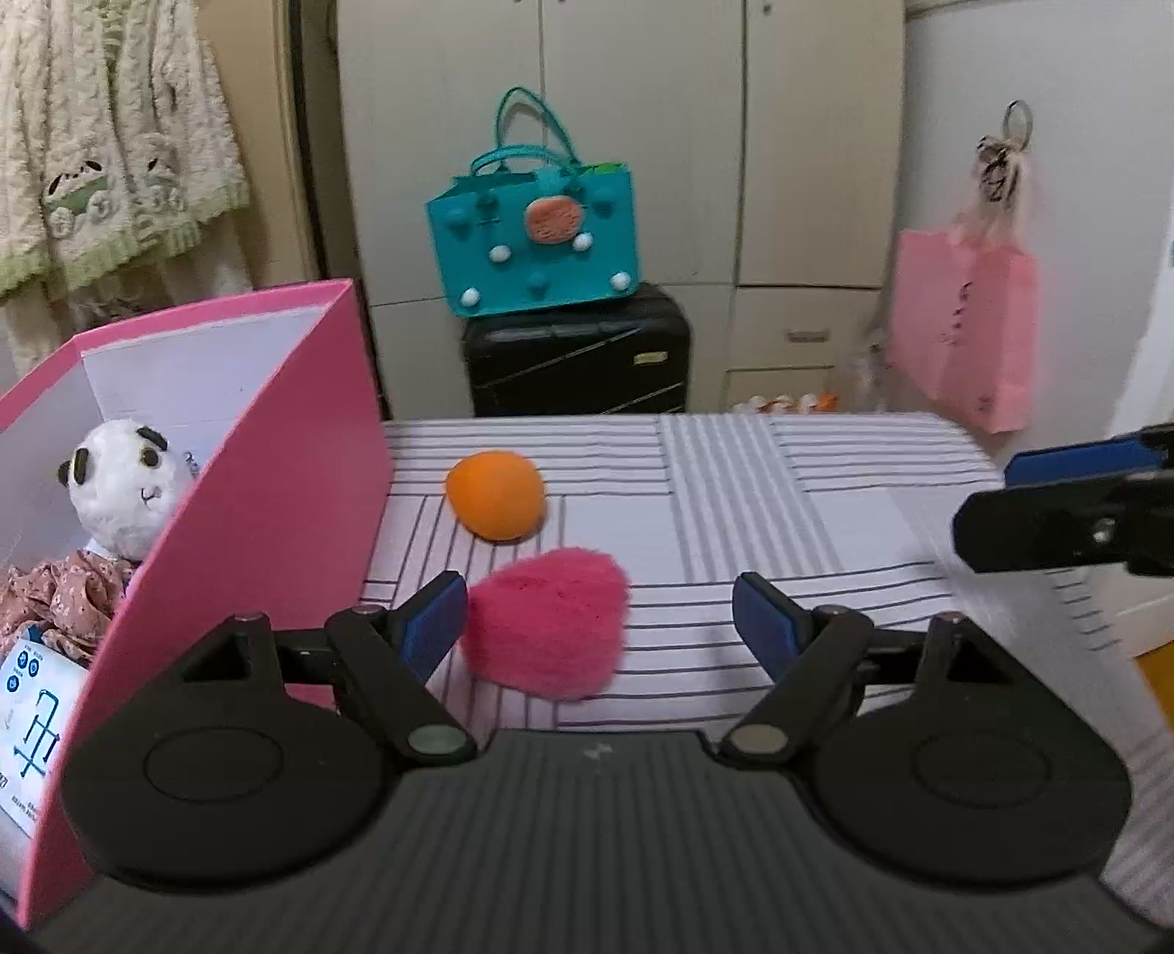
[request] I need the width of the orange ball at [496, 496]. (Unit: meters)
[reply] It measures about 0.044 meters.
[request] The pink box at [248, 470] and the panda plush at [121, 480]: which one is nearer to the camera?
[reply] The pink box.
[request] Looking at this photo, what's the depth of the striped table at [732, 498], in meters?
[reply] I'd say 0.280 meters.
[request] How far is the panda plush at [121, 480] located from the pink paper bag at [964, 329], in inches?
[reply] That's roughly 38.0 inches.
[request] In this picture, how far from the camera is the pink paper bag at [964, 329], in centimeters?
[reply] The depth is 69.5 centimeters.
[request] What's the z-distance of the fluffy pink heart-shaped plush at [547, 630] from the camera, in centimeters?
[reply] It's roughly 17.5 centimeters from the lens.
